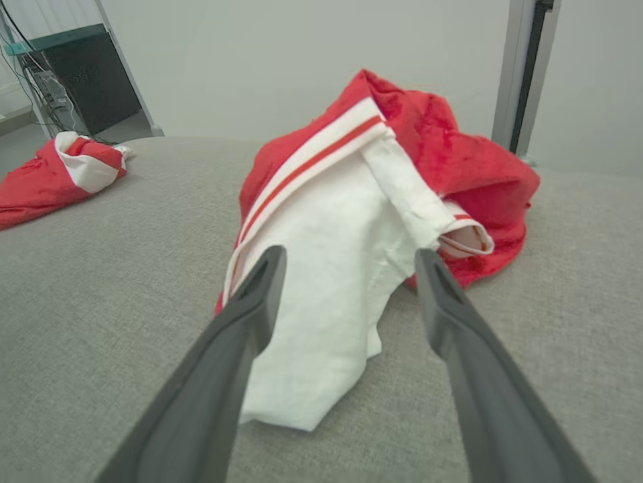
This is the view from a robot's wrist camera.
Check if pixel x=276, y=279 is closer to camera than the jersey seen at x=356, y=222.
Yes
